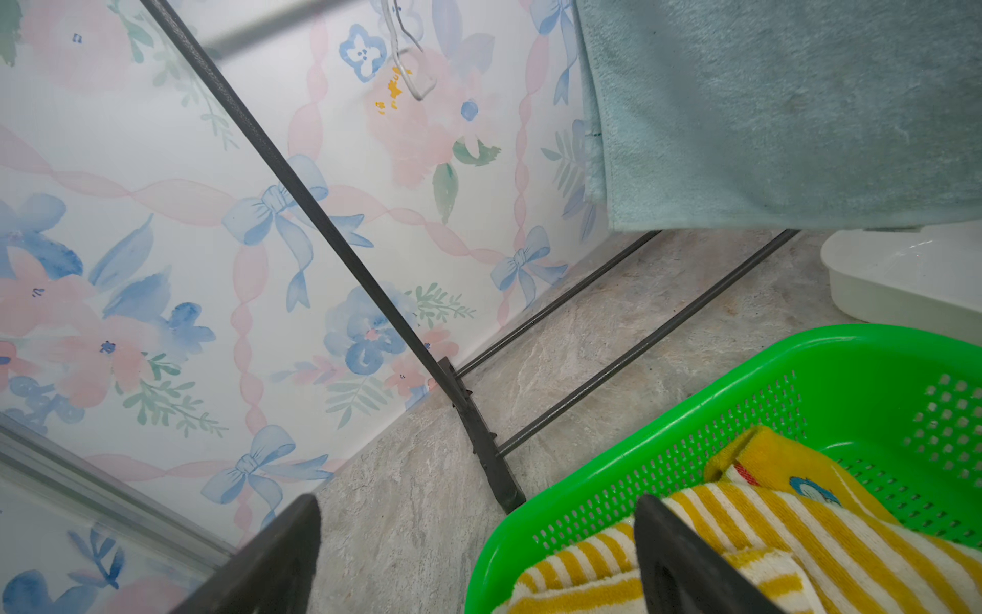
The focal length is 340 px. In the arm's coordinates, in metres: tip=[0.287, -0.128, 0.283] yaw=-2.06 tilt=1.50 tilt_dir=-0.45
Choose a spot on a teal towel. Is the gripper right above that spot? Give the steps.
Teal towel: pixel (772, 113)
Where the gripper would land: below the picture
Error right in the picture ≈ 0.188 m
Error up in the picture ≈ 0.178 m
Picture right, in the arm's axes = (cos(yaw), sin(yaw)) = (cos(-2.06), sin(-2.06)) = (-0.470, -0.883)
Picture up, in the arm's axes = (-sin(yaw), cos(yaw)) = (0.883, -0.470)
Move = error right × picture right + error up × picture up = 0.188 × (-0.470, -0.883) + 0.178 × (0.883, -0.470) = (0.069, -0.250) m
Target = tip + move = (0.287, -0.128) + (0.069, -0.250) = (0.356, -0.378) m
Distance to move = √(0.069² + (-0.250)²) = 0.259 m
Lined up (within 0.02 m)? 0.259 ≥ 0.02, so no
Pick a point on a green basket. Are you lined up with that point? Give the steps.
Green basket: pixel (871, 393)
Where the gripper would land: below the picture
Error right in the picture ≈ 0.218 m
Error up in the picture ≈ 0.138 m
Picture right, in the arm's axes = (cos(yaw), sin(yaw)) = (cos(-2.06), sin(-2.06)) = (-0.470, -0.883)
Picture up, in the arm's axes = (-sin(yaw), cos(yaw)) = (0.883, -0.470)
Move = error right × picture right + error up × picture up = 0.218 × (-0.470, -0.883) + 0.138 × (0.883, -0.470) = (0.019, -0.257) m
Target = tip + move = (0.287, -0.128) + (0.019, -0.257) = (0.306, -0.385) m
Distance to move = √(0.019² + (-0.257)²) = 0.258 m
Lined up (within 0.02 m)? 0.258 ≥ 0.02, so no
